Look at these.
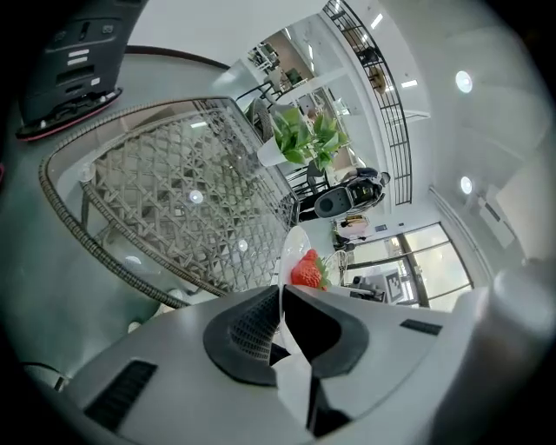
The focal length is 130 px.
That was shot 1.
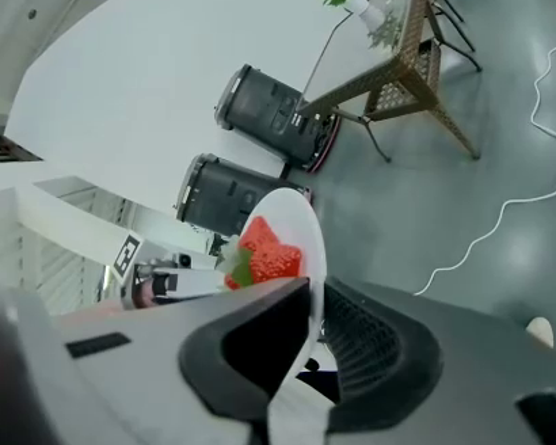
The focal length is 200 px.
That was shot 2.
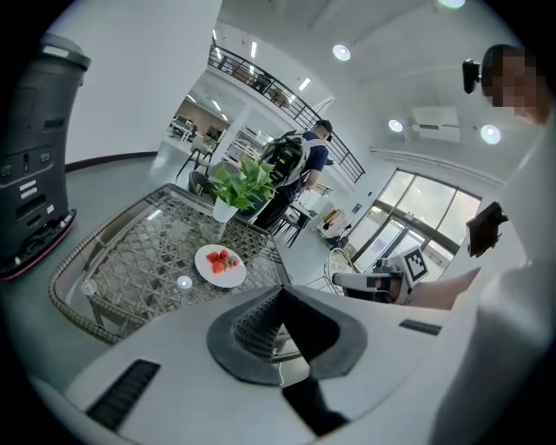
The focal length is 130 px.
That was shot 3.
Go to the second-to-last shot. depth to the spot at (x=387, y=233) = 1003 mm
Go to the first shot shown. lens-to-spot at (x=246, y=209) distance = 370 mm
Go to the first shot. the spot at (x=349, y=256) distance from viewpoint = 4732 mm
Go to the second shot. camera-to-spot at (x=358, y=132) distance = 1409 mm
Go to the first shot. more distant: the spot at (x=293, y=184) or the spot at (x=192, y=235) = the spot at (x=293, y=184)
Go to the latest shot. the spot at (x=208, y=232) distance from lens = 455 mm
